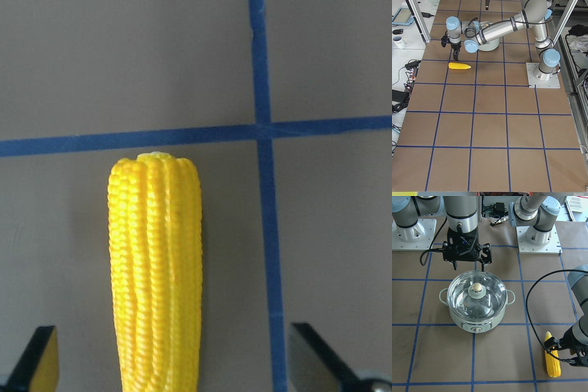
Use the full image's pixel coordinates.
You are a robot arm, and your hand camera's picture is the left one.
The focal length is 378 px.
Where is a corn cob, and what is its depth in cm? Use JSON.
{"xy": [154, 278], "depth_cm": 19.5}
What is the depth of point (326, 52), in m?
0.23
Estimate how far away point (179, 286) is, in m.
0.20
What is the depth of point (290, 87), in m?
0.23
